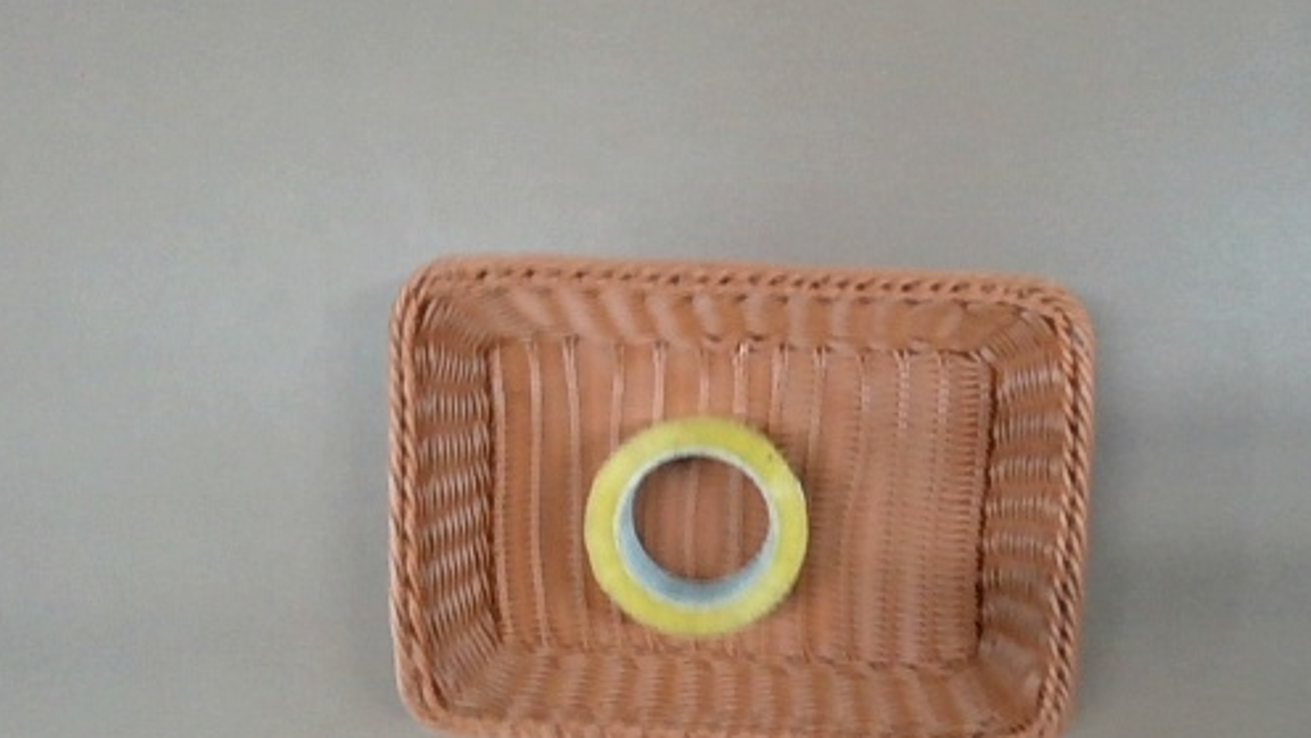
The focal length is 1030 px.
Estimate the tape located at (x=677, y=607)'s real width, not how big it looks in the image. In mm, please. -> Around 114 millimeters.
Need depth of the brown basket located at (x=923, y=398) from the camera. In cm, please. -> Around 55.5 centimeters.
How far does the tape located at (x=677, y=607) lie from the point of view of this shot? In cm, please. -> Around 53.7 centimeters.
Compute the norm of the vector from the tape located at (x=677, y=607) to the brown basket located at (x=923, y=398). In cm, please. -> Around 17.3 centimeters.
